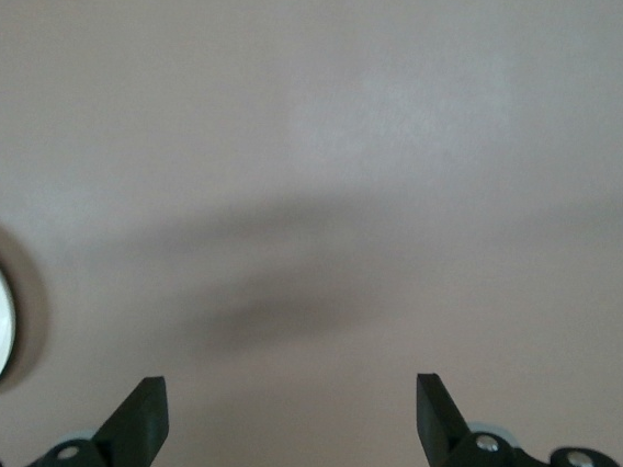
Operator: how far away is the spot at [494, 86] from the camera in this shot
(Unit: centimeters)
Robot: 36.7 centimeters.
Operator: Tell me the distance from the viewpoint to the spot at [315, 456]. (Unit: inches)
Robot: 16.7 inches.
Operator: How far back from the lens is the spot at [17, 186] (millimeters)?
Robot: 405 millimeters.
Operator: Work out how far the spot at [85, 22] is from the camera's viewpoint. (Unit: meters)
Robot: 0.380 meters.
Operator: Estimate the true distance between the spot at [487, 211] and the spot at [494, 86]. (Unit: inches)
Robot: 4.4 inches.
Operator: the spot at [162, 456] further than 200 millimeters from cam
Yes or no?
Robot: Yes.
